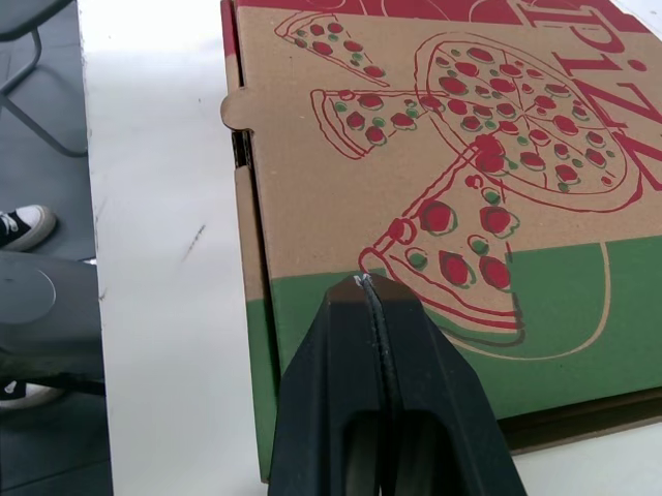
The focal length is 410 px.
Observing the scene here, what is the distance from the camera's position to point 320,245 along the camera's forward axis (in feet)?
0.37

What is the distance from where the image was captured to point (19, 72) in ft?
3.15

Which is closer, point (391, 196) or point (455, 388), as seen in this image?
point (455, 388)

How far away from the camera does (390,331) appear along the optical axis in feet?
0.23

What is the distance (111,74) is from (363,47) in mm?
195

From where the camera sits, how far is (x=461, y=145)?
0.14 m

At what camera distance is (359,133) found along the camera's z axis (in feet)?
0.45

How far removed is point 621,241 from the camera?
0.13m

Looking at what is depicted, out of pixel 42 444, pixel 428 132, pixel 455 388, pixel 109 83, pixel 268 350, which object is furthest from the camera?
pixel 42 444

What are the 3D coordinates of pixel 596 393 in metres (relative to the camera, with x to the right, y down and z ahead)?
(0.068, 0.037, 0.103)

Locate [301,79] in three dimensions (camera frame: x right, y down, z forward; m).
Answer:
(-0.011, -0.061, 0.144)

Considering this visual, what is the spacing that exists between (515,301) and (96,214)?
0.20 meters

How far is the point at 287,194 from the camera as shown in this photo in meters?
0.12

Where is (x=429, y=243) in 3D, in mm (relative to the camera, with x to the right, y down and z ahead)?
(29, -2, 118)

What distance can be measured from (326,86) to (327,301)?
0.10 meters

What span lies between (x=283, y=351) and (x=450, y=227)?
0.06 m

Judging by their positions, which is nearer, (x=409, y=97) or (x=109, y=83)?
(x=409, y=97)

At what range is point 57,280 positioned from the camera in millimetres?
340

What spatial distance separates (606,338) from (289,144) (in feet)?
0.36

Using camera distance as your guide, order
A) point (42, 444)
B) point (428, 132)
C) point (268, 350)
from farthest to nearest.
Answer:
1. point (42, 444)
2. point (428, 132)
3. point (268, 350)

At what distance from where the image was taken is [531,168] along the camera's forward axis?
0.14 meters

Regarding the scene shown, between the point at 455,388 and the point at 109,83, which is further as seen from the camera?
the point at 109,83
